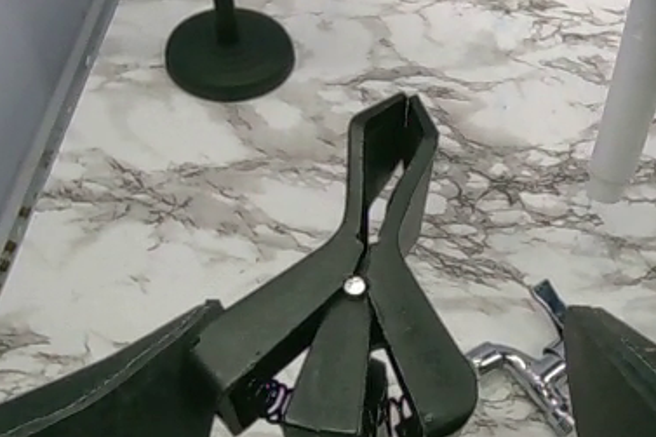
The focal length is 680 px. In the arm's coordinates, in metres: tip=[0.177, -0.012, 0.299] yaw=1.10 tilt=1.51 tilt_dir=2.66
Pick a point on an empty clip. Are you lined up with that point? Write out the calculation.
Empty clip: at (366, 300)
Spot straight below the gripper: (401, 324)
Error right in the picture ≈ -0.008 m
Error up in the picture ≈ -0.005 m, ignoring height (the point only appears above the landing spot because of the viewpoint)
Picture right, in the arm's axes = (cos(yaw), sin(yaw)) = (cos(1.10), sin(1.10)) = (0.454, 0.891)
Picture up, in the arm's axes = (-sin(yaw), cos(yaw)) = (-0.891, 0.454)
Move = error right * picture right + error up * picture up = -0.008 * (0.454, 0.891) + (-0.005) * (-0.891, 0.454) = (0.001, -0.009) m
Target = tip + move = (0.177, -0.012) + (0.001, -0.009) = (0.178, -0.021) m
Length of the move = sqrt(0.001^2 + (-0.009)^2) = 0.009 m
Lined up (within 0.02 m)? 0.009 < 0.02, so yes
